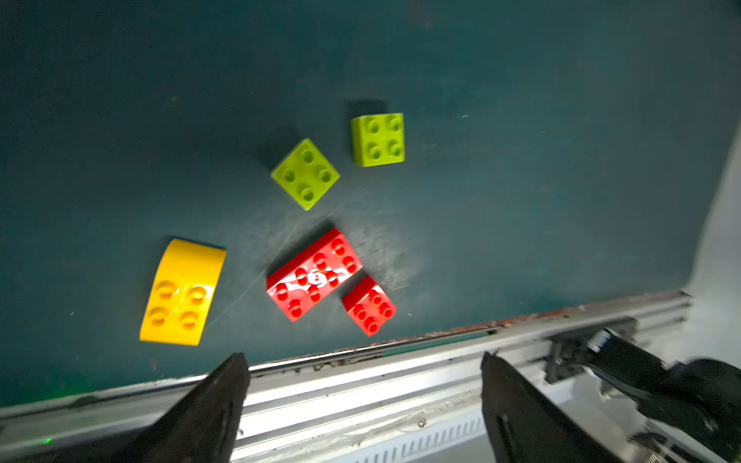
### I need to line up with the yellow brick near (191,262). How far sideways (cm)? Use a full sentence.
The off-center distance of the yellow brick near (191,262) from the gripper centerline is 10.7 centimetres to the left.

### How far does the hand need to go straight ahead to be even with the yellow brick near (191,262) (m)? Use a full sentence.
Measured along the approach axis, the fingertips are short of the yellow brick near (191,262) by 0.070 metres.

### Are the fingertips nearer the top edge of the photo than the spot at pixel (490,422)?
Yes.

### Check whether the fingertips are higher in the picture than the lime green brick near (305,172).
No.

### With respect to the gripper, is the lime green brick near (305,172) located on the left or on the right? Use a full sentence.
With respect to the fingers, the lime green brick near (305,172) is located on the left.

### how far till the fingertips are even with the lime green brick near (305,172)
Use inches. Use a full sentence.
The remaining forward travel before the fingers are even with the lime green brick near (305,172) is 3.9 inches.

